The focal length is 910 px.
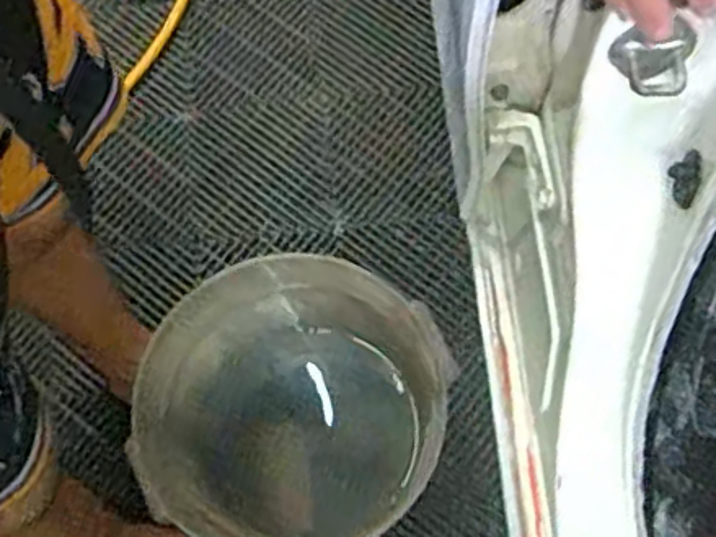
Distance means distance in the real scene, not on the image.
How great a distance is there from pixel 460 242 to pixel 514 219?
13.43 inches

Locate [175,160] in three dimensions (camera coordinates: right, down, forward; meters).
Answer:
(-0.265, -0.156, 1.330)

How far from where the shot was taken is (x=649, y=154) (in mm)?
635

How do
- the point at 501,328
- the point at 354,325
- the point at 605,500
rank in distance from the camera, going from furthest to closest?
the point at 354,325, the point at 501,328, the point at 605,500

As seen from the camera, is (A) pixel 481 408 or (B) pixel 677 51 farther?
(A) pixel 481 408

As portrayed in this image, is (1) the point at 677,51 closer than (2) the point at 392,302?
Yes

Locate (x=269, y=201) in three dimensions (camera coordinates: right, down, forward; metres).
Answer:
(-0.126, -0.095, 1.303)

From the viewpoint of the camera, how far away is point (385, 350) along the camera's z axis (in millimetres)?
1061

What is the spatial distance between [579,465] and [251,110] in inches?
30.76

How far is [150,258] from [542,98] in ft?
2.225

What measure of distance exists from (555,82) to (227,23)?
78.3 centimetres

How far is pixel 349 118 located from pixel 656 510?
29.52 inches

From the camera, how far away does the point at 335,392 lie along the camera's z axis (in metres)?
1.184

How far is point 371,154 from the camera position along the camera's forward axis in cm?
130.9

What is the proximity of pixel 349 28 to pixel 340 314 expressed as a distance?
513mm

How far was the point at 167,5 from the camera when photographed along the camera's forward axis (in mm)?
1421

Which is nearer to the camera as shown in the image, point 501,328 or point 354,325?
point 501,328

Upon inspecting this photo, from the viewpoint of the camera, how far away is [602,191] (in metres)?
0.670

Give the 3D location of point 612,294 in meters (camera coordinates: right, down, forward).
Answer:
(0.201, 0.021, 0.714)

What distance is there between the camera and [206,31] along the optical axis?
4.585ft

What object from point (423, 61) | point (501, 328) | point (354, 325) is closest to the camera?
point (501, 328)

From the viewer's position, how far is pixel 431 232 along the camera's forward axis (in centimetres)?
125.7

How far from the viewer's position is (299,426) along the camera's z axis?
3.746 feet
